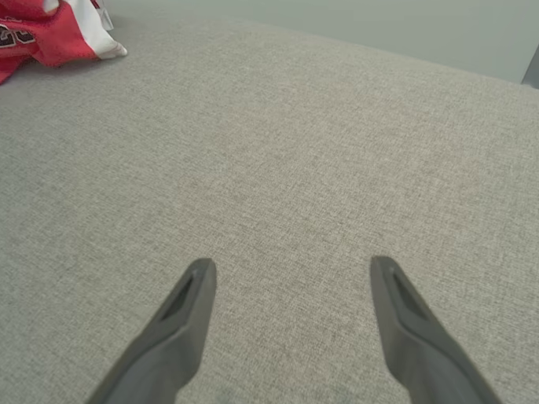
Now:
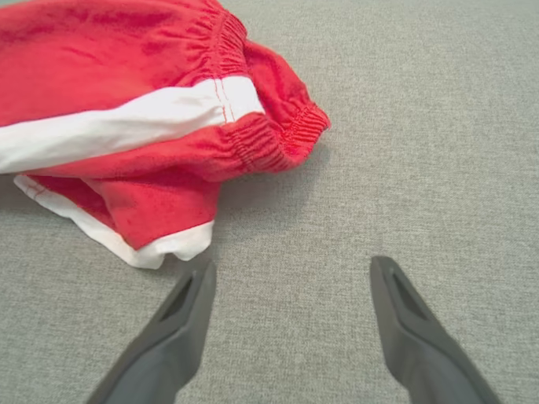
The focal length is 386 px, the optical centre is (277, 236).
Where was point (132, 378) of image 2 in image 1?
on the gripper
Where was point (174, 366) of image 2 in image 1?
on the gripper
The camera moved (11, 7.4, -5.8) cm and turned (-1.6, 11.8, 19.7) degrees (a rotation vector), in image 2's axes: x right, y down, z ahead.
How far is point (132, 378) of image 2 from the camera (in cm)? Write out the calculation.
In image 1: it moves with the camera, so can't triangulate
Depth by eye ~ 6.8 cm
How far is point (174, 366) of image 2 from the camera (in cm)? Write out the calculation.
In image 1: it moves with the camera, so can't triangulate
Depth by eye ~ 7.8 cm
